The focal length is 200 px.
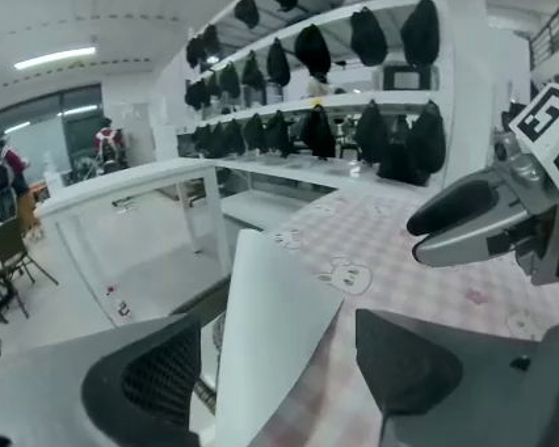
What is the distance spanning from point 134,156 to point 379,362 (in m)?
4.661

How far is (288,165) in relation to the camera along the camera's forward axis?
4.081 ft

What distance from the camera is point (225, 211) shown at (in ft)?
6.034

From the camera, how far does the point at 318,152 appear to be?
0.929 meters

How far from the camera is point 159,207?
250.5 cm

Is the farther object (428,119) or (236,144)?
(236,144)

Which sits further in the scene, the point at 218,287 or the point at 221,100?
the point at 221,100

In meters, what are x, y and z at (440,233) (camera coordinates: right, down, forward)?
(0.137, 0.010, 0.141)

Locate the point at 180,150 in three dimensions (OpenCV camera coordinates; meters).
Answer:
(-2.131, -1.578, 3.816)

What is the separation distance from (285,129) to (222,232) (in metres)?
0.674

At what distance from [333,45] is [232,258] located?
5.225 feet

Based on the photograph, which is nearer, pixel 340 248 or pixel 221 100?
pixel 340 248

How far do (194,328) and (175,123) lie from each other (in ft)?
15.766

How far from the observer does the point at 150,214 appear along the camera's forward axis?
7.548 feet

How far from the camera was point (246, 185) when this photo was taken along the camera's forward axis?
96.35 inches

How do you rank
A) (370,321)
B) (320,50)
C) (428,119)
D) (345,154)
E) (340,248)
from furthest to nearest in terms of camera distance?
(345,154), (320,50), (428,119), (340,248), (370,321)

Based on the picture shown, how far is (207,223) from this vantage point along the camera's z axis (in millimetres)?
1991

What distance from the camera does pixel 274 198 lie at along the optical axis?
2034mm

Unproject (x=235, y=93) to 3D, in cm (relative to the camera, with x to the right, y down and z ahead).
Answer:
(-30.1, -89.2, 118.4)

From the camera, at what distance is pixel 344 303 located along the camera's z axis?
0.248 m

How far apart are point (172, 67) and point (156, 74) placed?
0.561 metres

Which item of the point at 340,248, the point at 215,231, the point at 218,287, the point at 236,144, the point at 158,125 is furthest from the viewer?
the point at 158,125

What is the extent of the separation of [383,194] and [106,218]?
324.5cm
